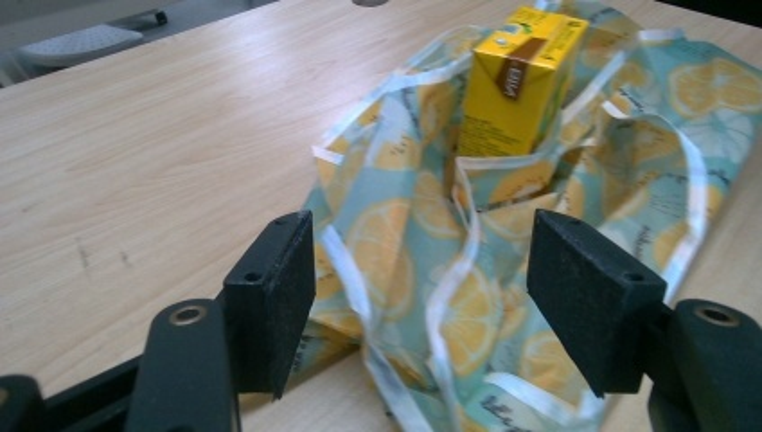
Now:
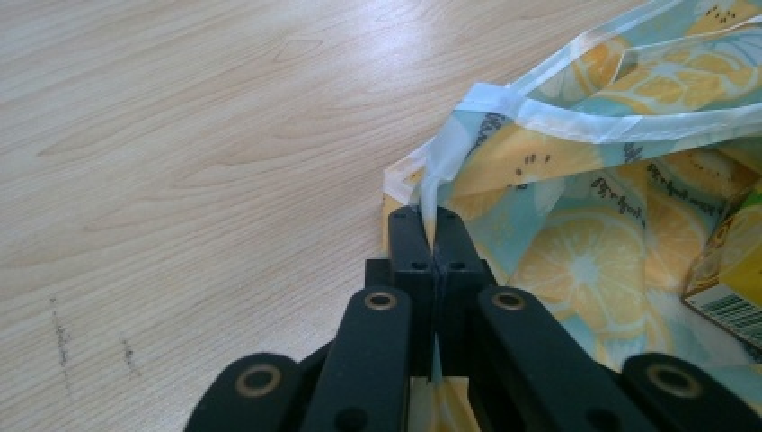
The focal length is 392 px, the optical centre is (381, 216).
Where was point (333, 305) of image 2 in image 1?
[248, 222]
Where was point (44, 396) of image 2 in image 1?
[74, 282]
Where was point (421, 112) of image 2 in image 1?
[308, 127]
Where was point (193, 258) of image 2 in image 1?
[164, 210]
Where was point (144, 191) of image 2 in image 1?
[134, 182]
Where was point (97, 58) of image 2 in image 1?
[103, 118]
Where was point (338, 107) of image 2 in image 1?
[258, 129]
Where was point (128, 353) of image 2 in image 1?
[124, 258]
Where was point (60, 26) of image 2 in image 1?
[78, 104]
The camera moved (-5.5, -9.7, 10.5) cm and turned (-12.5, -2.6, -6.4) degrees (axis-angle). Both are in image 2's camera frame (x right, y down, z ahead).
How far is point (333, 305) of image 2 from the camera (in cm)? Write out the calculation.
Match in image 1: (248, 222)
Lens distortion: small
Without the rotation = (248, 222) rotated by (12.5, 2.6, 6.4) degrees = (270, 122)
Disparity in y = 122 − 305 = -183 px
Pixels from centre = 122 − 216 = -94 px
Depth = (focal length × move down − pixels from centre × move ahead) / disparity = (392 × (-9.7) − (-94) × 10.5) / (-183) = (-3802.4 − (-987)) / (-183) = -2815.4 / (-183) = 15.4 cm
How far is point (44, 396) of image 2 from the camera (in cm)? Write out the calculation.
Match in image 1: (74, 282)
Lens distortion: small
Without the rotation = (74, 282) rotated by (12.5, 2.6, 6.4) degrees = (102, 163)
Disparity in y = 163 − 396 = -233 px
Pixels from centre = 163 − 216 = -53 px
Depth = (focal length × move down − pixels from centre × move ahead) / disparity = (392 × (-9.7) − (-53) × 10.5) / (-233) = (-3802.4 − (-556.5)) / (-233) = -3245.9 / (-233) = 13.9 cm
